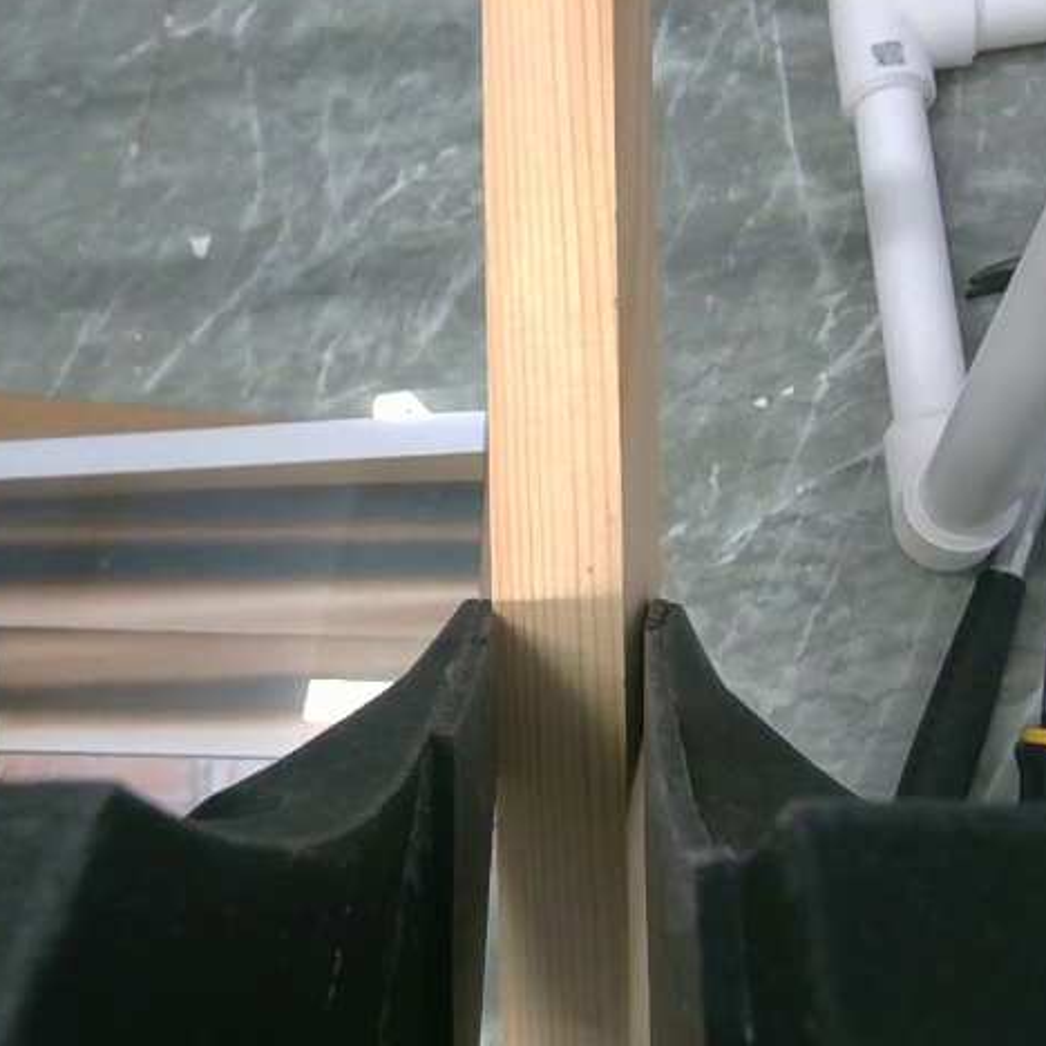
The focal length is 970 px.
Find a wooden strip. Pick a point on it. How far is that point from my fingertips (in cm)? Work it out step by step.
Where the fingertips would meet: at (576, 627), depth ≈ 14.9 cm
Wooden strip: at (566, 18), depth ≈ 13.5 cm
Ahead = object depth − fingertip depth = 13.5 − 14.9 = -1.4 cm
Right of the fingertips ≈ -0.1 cm
Down from the fingertips ≈ -8.7 cm
Straight-line distance = √(ahead² + right² + down²) = √((-1.4)² + (-0.1)² + (-8.7)²) = 8.8 cm
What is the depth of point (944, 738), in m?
0.301
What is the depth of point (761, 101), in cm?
38.6
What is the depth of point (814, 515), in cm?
34.2
